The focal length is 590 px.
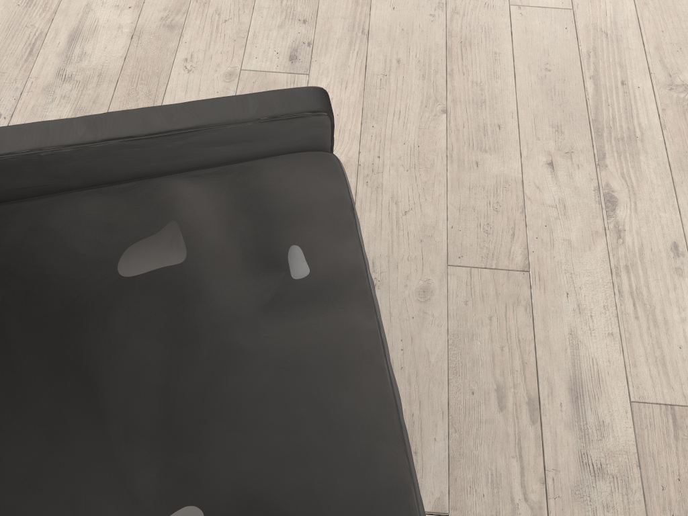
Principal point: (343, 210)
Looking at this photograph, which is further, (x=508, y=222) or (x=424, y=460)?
(x=508, y=222)

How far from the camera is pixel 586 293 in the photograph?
1544 millimetres

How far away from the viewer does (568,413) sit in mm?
1401

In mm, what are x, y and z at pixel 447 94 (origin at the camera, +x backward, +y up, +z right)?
(-1847, 361, 323)

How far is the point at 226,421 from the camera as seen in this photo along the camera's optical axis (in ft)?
2.89

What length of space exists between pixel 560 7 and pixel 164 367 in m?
1.78

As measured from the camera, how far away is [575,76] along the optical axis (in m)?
1.89

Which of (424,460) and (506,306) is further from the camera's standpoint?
(506,306)

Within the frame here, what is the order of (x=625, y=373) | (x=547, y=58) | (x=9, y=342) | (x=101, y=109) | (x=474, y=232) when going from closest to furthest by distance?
(x=9, y=342)
(x=625, y=373)
(x=474, y=232)
(x=101, y=109)
(x=547, y=58)

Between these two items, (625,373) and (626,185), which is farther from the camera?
(626,185)

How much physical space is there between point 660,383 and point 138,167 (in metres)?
1.30

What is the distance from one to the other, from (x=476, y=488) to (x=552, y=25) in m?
1.46

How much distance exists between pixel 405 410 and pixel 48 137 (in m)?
0.96

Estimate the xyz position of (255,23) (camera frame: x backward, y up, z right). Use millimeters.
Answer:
(-1973, 622, -294)

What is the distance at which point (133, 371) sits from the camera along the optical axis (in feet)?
3.03

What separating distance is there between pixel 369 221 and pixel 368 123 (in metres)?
0.33

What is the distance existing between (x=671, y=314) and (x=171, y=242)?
126 cm

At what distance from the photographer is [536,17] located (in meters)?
2.01

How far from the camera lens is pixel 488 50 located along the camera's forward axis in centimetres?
194

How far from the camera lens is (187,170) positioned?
1.16 meters

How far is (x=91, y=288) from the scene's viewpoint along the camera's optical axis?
3.23ft

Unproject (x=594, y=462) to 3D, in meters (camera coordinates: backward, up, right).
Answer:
(-1.35, -0.57, 0.57)

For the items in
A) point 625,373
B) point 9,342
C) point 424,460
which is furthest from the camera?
point 625,373
